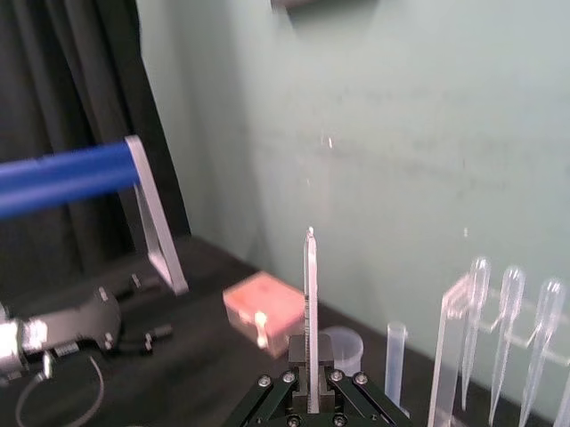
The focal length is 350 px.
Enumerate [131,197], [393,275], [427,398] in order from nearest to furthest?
[427,398] → [393,275] → [131,197]

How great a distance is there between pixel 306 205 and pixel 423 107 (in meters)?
0.42

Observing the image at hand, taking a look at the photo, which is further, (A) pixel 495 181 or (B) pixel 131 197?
(B) pixel 131 197

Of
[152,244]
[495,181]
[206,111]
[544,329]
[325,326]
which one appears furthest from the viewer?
[206,111]

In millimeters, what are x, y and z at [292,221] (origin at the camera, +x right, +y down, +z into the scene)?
(12, 8, 1026)

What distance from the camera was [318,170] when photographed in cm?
87.2

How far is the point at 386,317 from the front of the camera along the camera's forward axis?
2.858ft

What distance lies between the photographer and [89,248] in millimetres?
1057

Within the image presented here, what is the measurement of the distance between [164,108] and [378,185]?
1004 millimetres

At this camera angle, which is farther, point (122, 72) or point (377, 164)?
point (122, 72)

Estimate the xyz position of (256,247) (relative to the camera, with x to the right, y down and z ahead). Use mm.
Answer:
(-110, 100, 1231)

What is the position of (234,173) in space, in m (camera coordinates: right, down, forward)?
(-0.179, -0.151, 1.168)

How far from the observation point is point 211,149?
122.7 centimetres

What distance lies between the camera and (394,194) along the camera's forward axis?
730 millimetres

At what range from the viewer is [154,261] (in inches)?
29.52

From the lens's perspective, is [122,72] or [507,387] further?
[122,72]

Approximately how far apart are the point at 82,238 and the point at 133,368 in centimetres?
70.2

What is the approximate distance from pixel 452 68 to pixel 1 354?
2.328 feet

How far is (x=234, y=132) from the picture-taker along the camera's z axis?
1084mm

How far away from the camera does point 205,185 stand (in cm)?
135.9

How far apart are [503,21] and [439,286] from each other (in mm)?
482

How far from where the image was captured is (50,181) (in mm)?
530

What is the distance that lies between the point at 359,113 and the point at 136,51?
56.6cm
